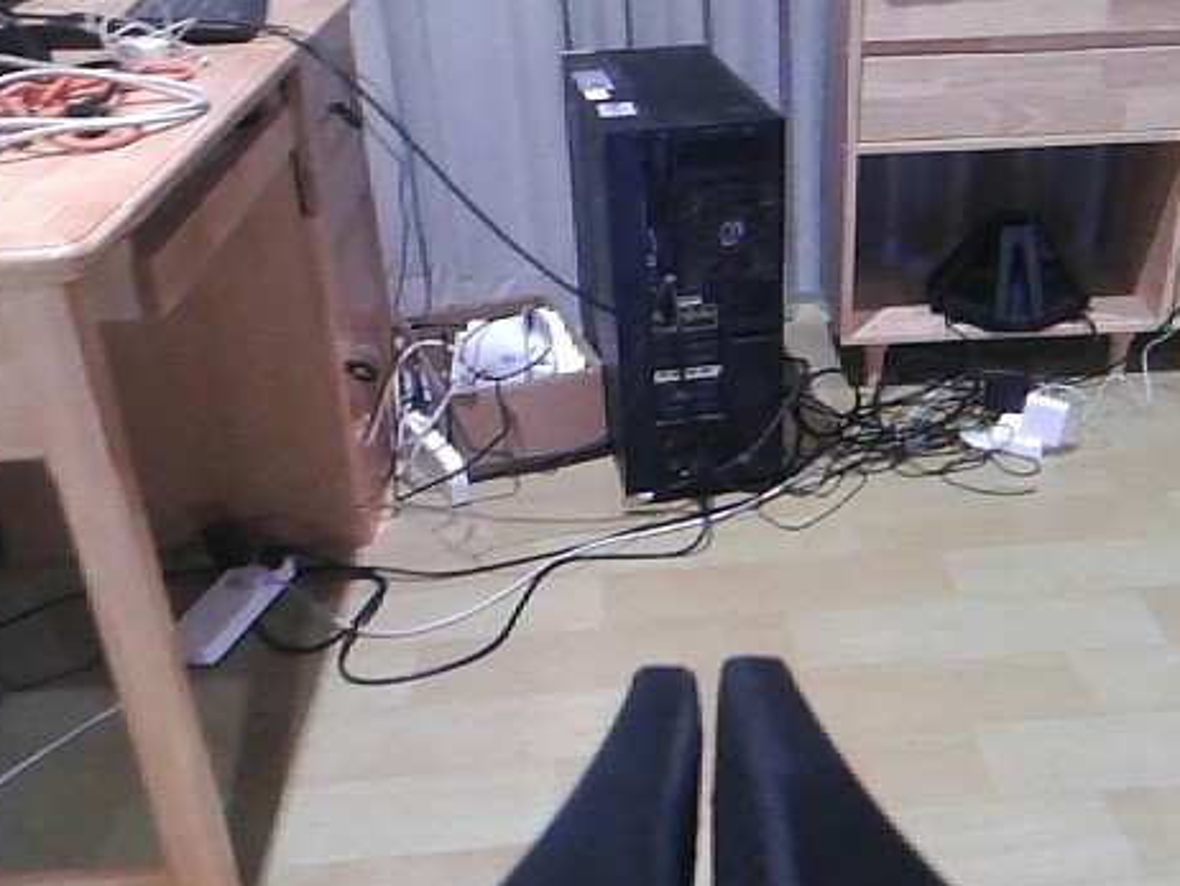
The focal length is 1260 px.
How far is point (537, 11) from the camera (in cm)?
229.5
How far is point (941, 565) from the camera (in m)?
1.792
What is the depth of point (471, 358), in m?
2.047
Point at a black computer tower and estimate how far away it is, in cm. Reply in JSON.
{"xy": [673, 141], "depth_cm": 169.0}
